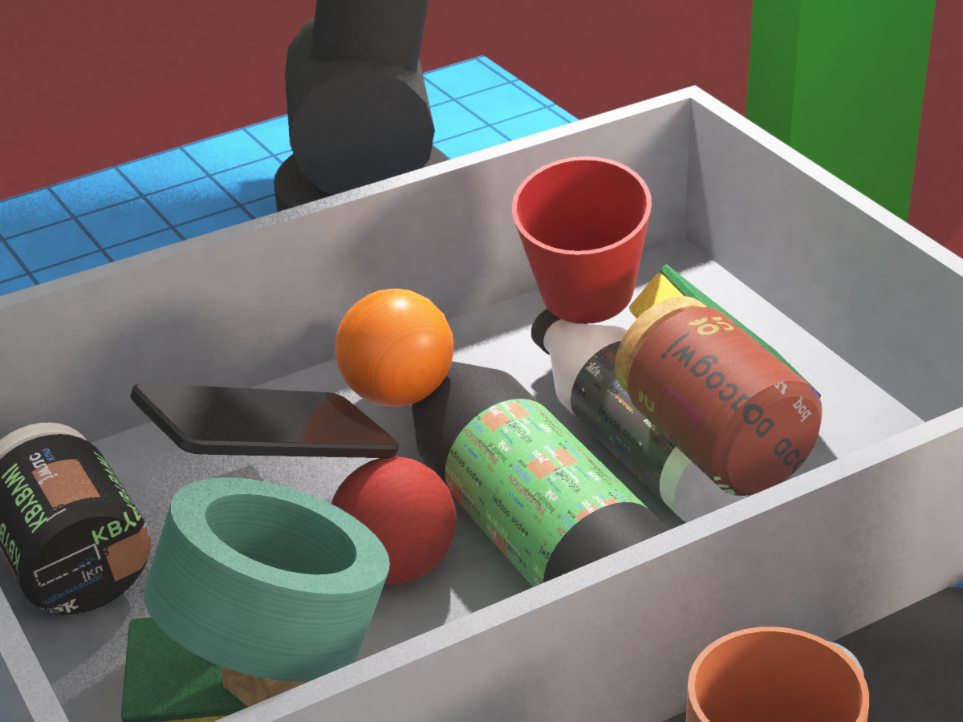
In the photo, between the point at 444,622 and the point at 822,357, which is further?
the point at 822,357

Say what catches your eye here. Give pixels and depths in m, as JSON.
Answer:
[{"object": "jar", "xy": [67, 521], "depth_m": 0.950}]

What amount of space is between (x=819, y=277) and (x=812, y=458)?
0.465 ft

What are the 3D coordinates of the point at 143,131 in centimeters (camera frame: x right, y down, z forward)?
(-55.7, -37.7, 287.8)

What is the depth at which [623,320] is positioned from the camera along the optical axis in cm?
121.8

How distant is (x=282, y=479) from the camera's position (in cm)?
108.7

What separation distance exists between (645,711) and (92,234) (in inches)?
25.35

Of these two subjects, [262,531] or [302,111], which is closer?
[262,531]

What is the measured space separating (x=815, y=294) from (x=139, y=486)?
463mm

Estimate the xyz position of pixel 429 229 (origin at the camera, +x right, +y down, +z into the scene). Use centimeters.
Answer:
(-3.5, -8.9, 117.6)

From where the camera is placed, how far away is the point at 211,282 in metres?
1.108

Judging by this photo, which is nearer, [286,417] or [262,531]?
[262,531]

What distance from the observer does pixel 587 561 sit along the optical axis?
0.917 m

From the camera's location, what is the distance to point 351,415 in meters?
1.008

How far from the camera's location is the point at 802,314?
1198 mm

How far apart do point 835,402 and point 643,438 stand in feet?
0.555

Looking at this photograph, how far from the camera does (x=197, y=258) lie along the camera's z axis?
3.589ft

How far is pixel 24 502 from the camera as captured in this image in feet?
3.171
